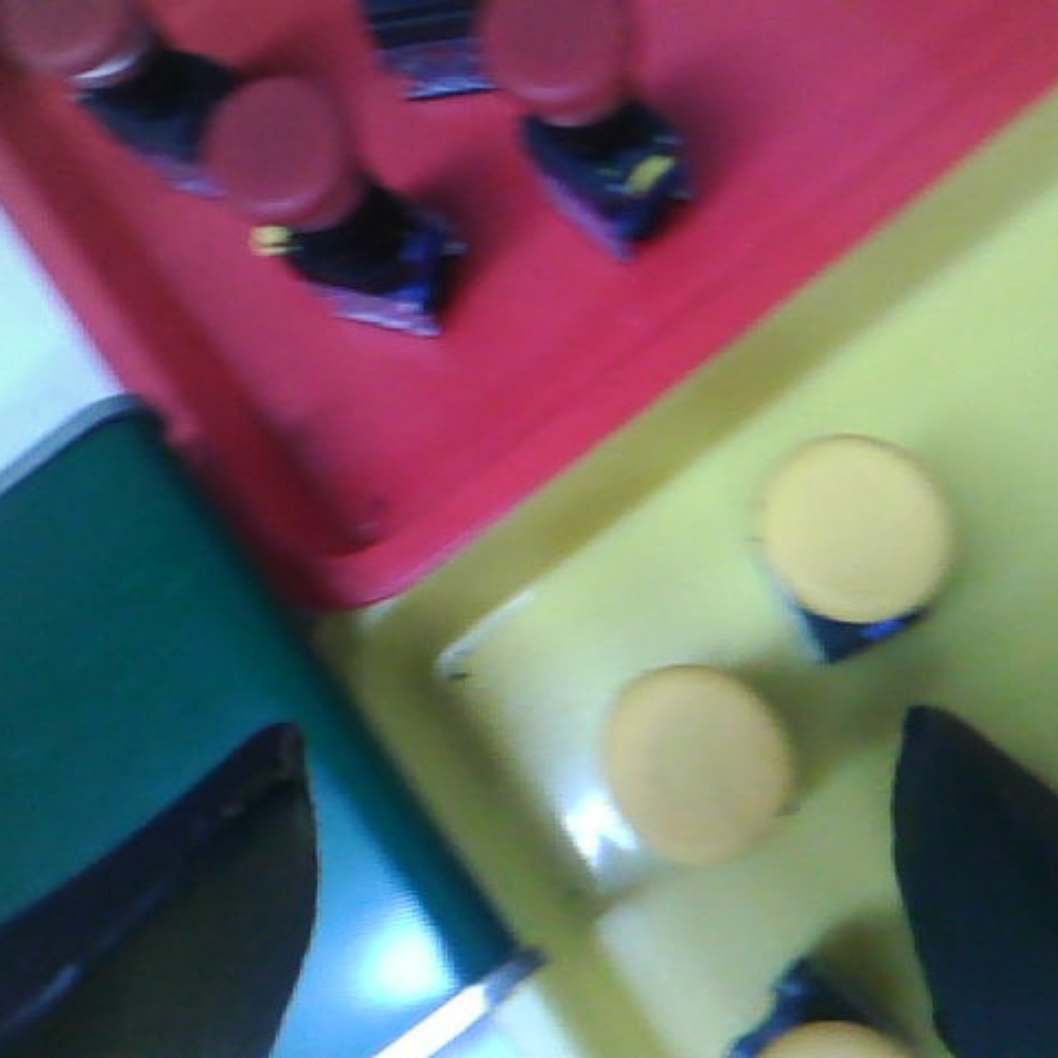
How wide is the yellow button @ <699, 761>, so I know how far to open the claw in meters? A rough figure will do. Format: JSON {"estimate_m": 0.04}
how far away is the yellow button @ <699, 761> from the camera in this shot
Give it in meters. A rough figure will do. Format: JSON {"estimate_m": 0.21}
